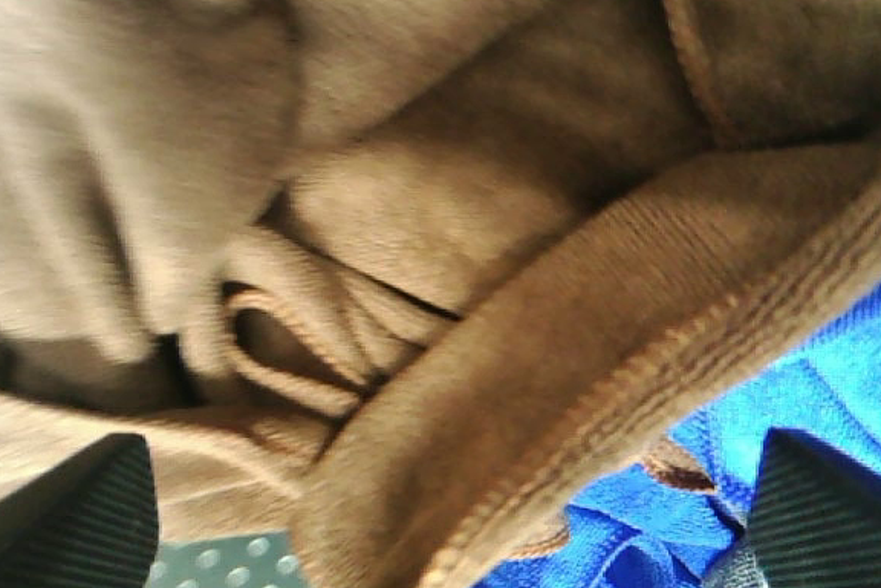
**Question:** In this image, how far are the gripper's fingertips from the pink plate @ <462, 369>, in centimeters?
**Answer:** I can't find the pink plate in this picture.

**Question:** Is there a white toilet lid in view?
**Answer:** no

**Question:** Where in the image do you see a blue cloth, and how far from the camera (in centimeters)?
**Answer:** <871, 366>, 14.8 cm

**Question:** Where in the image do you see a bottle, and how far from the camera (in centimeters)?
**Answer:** I don't see any bottle in this image.

